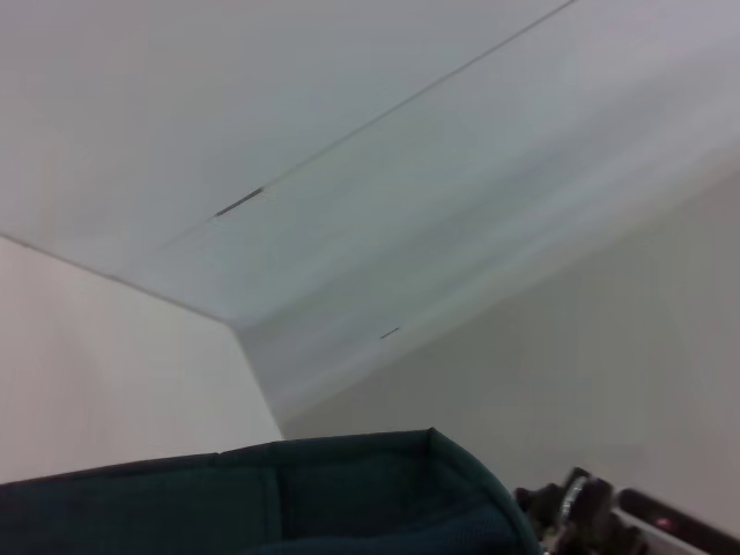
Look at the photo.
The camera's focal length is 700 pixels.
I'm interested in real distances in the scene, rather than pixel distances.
Question: Find the distance between the spot at (379, 363) and the spot at (584, 415).
Answer: 46 centimetres

Question: How far is the spot at (584, 415) from me, looking through this camera?
Answer: 153 centimetres

Question: depth from camera for the spot at (96, 296)
Answer: 54 centimetres

